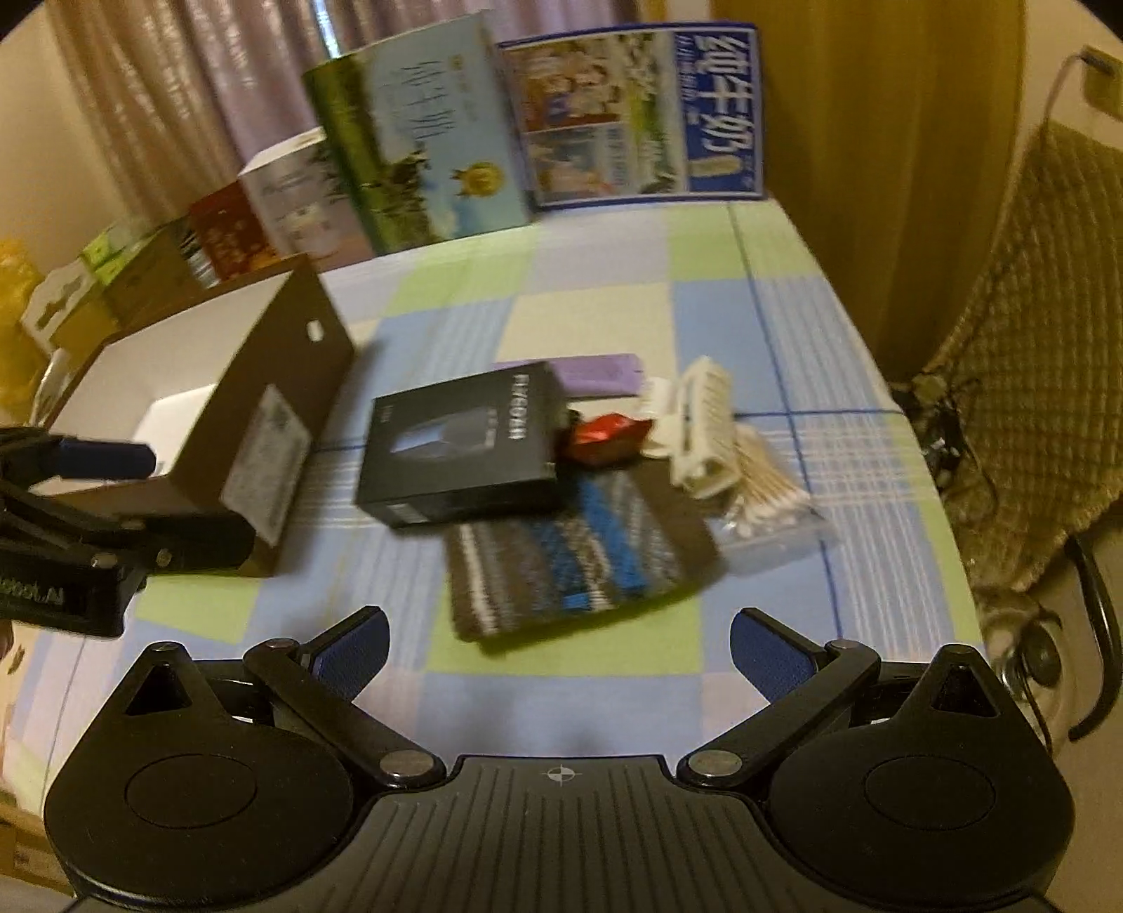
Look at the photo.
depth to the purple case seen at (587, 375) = 37 cm
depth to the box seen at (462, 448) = 29 cm
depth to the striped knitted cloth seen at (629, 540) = 27 cm
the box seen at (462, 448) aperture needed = 8 cm
